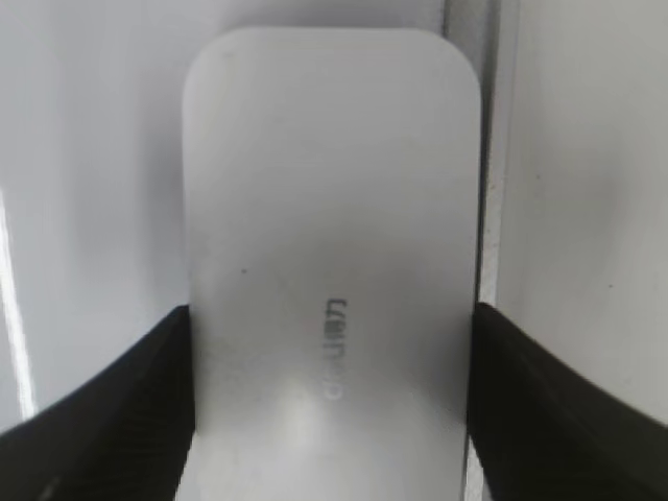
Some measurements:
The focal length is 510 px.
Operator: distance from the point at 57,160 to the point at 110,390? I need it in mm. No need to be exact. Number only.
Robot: 91
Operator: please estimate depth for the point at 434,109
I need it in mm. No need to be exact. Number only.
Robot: 99
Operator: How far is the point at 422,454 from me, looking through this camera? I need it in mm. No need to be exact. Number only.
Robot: 110
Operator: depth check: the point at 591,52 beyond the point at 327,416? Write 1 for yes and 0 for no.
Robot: 1
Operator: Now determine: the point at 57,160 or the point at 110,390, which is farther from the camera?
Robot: point at 57,160
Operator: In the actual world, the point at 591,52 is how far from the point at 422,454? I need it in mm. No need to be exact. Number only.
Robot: 114
